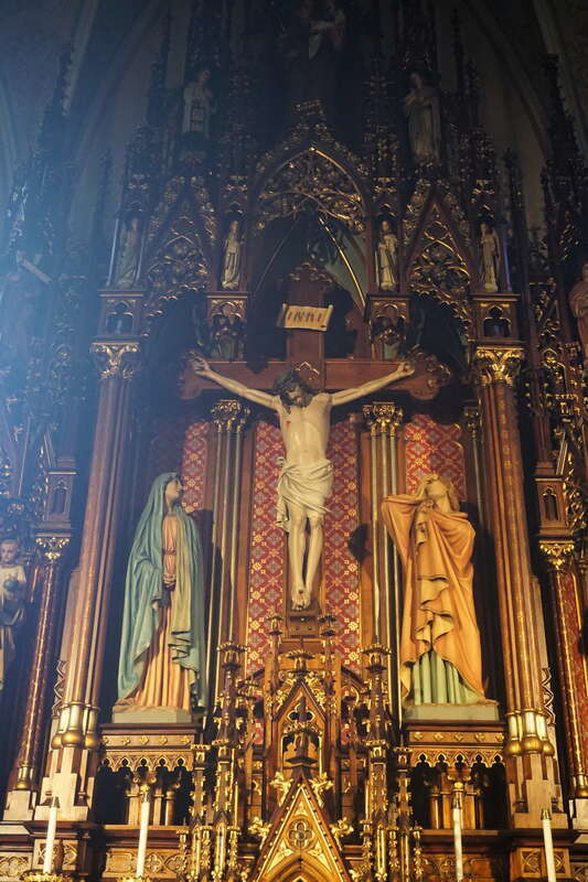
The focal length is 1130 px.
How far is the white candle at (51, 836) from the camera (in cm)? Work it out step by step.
Edge pixels: (54, 797), (47, 874)
Physical size ≈ 42.0 cm
Apparent size = √((54 - 47)² + (874 - 797)²) = 77 px
Distance from the camera = focal length × physical size / apparent size = 1130 × 42.0 / 77 = 616.4 cm
